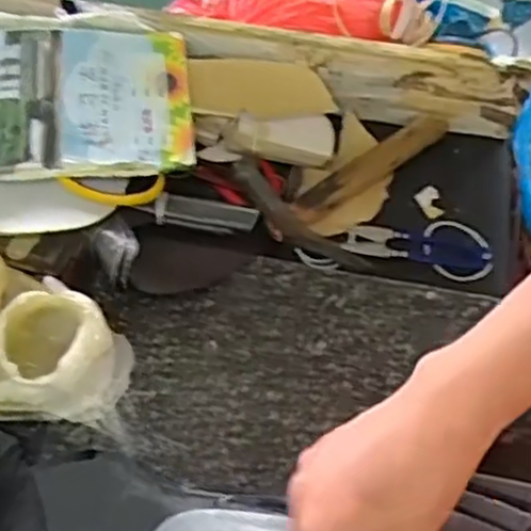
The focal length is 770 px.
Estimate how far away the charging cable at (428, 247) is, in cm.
63.9
